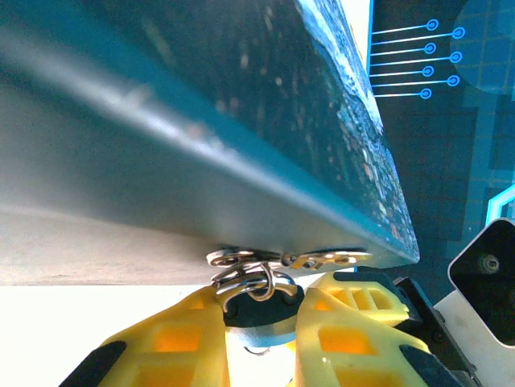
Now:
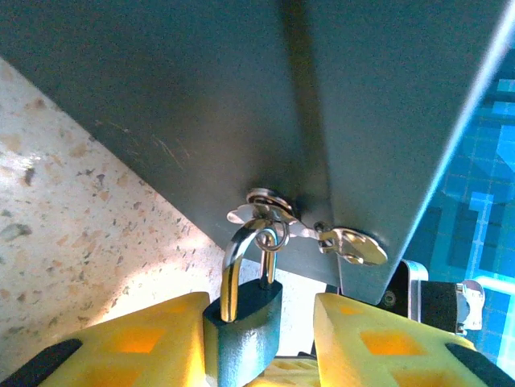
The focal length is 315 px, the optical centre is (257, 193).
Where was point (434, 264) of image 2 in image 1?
[474, 172]
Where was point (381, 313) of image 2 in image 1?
on the gripper
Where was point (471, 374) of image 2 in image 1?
on the gripper
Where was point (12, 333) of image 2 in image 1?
out of view
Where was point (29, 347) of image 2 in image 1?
out of view
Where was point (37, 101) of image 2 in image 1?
out of view
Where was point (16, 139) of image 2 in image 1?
out of view
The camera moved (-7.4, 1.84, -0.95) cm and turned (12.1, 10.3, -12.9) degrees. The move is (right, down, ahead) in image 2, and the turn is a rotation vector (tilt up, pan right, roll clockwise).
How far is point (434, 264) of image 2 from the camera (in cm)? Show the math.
Match in image 1: (474, 172)
Lens distortion: small
Corrected for the turn = (474, 172) rotated by (-12.1, -10.3, 12.9) degrees = (395, 277)
Shift in x = 395 - 434 = -39 px
Pixels from centre = 395 - 257 = 138 px
Depth = (focal length · move right - pixels from centre · move ahead) / shift = (315 · (-7.4) - 138 · (-0.95)) / (-39) = (-2331 - (-131.1)) / (-39) = -2199.9 / (-39) = 56.4 cm
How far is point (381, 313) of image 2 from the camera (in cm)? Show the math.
Match in image 1: it moves with the camera, so can't triangulate
Estimated depth ≈ 7.5 cm
